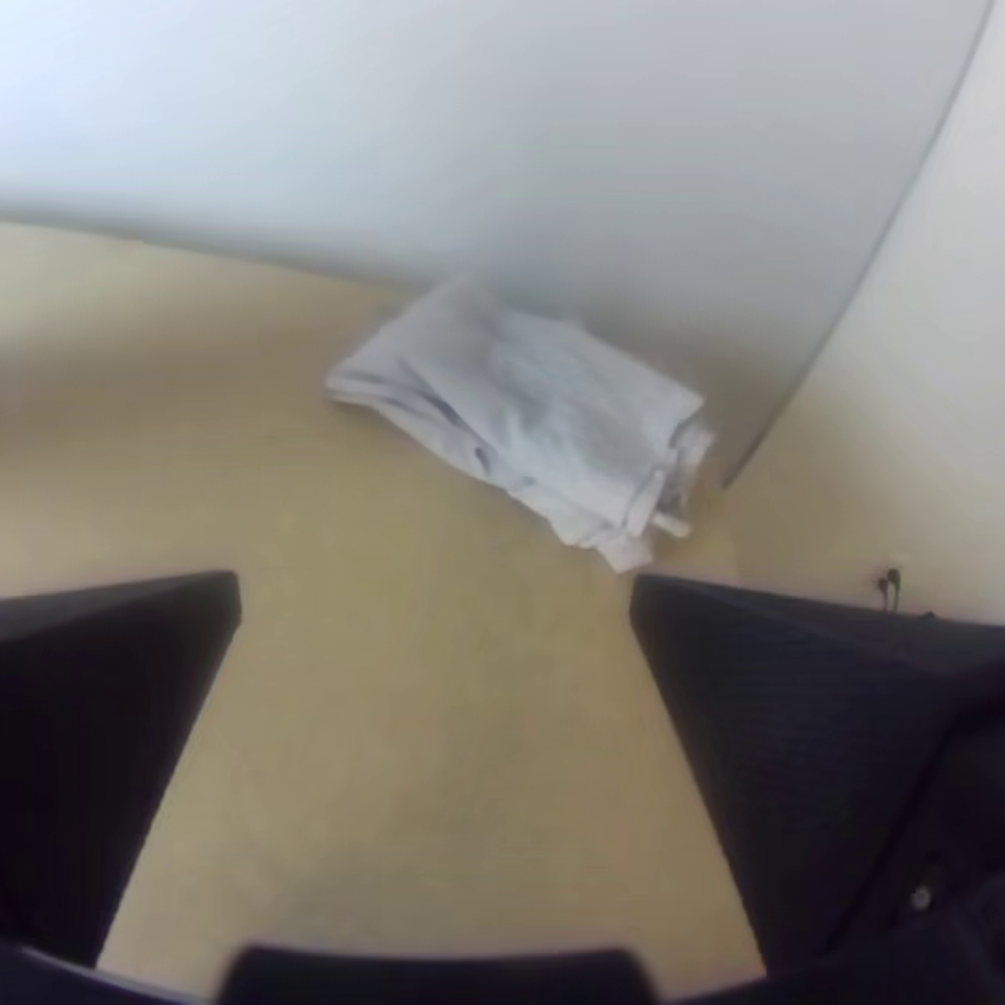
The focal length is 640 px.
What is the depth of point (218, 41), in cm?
61.4
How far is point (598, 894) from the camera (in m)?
0.27
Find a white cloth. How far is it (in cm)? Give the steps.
Position in the image: (516, 395)
Opposite edges: (383, 327), (686, 499)
Size in pixels = √((686 − 383)² + (499 − 327)²) = 348 px
Real size ≈ 26.6 cm
Distance = focal length × real size / size in pixels = 640 × 26.6 / 348 = 48.9 cm
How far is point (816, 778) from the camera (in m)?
0.06
